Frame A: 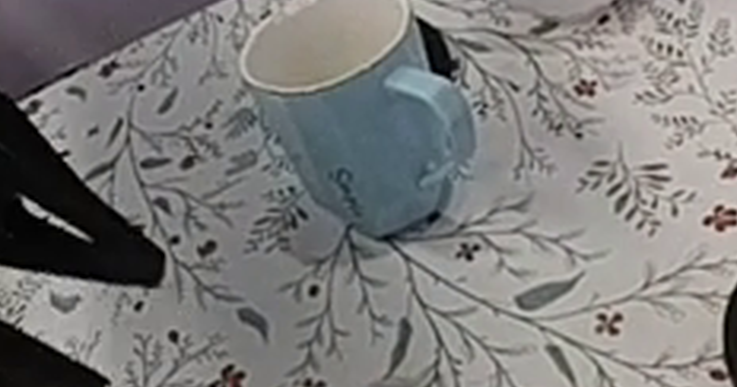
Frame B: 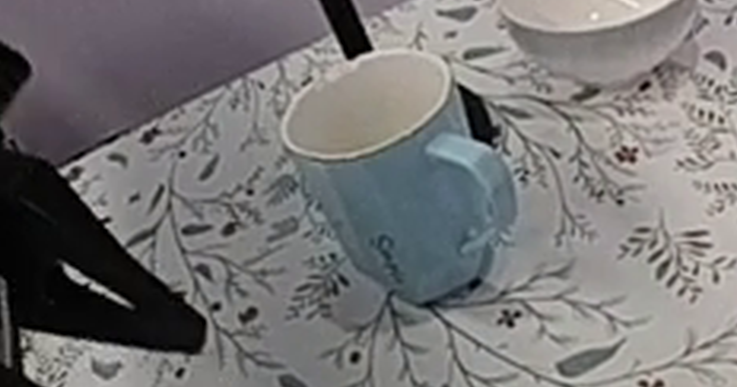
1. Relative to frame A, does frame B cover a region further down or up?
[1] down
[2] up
[2]
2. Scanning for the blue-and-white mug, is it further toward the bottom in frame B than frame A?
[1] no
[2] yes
[2]
